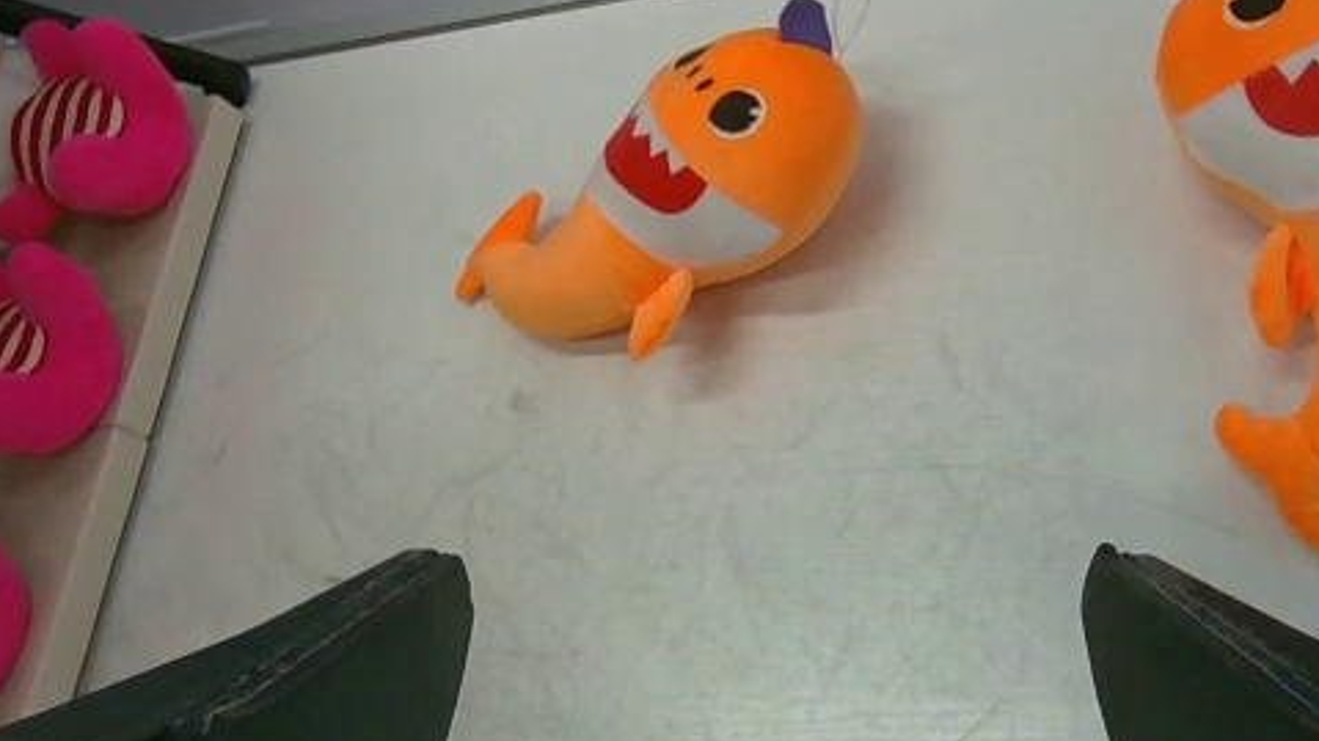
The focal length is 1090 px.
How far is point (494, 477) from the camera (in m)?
0.53
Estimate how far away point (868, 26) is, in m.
0.57
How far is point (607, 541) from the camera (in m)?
0.50
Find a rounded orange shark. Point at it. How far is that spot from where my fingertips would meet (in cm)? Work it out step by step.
Where the fingertips would meet: pixel (754, 560), depth ~ 14.9 cm
Rounded orange shark: pixel (731, 163), depth ~ 44.8 cm
Forward = object depth - fingertip depth = 44.8 - 14.9 = 29.9 cm
Right of the fingertips ~ -1.6 cm
Down from the fingertips ~ -12.6 cm
Straight-line distance = sqrt(forward**2 + right**2 + down**2) = sqrt(29.9**2 + (-1.6)**2 + (-12.6)**2) = 32.5 cm
